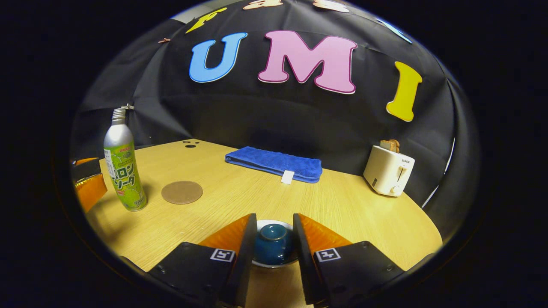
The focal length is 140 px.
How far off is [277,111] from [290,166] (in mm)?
262

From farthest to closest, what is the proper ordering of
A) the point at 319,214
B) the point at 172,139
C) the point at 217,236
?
the point at 172,139 → the point at 319,214 → the point at 217,236

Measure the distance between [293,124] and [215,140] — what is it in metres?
0.430

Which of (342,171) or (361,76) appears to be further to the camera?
(342,171)

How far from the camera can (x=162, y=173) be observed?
12.04 inches

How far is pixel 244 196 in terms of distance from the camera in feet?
0.969

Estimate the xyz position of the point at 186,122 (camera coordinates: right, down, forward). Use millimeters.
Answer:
(-532, -242, 677)

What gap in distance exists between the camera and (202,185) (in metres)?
0.307

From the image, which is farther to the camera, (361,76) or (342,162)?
(342,162)

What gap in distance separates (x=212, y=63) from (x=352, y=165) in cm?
86.2

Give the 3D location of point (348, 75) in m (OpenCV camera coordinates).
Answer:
(0.283, -0.356, 0.378)

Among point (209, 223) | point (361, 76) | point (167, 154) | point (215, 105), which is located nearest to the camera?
point (209, 223)

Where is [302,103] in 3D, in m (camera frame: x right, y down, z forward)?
(0.111, -0.244, 0.496)

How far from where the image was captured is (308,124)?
53.4 cm

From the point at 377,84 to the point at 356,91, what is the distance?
0.109 meters

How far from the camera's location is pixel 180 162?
414mm

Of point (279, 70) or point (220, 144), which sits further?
point (220, 144)

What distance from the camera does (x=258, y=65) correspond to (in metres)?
0.451

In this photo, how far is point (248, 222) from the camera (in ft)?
0.401

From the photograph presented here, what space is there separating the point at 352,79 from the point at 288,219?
1.859 ft

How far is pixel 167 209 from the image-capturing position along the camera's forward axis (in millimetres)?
179

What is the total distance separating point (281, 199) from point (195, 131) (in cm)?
68.0

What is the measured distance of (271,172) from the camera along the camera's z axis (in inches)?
18.29
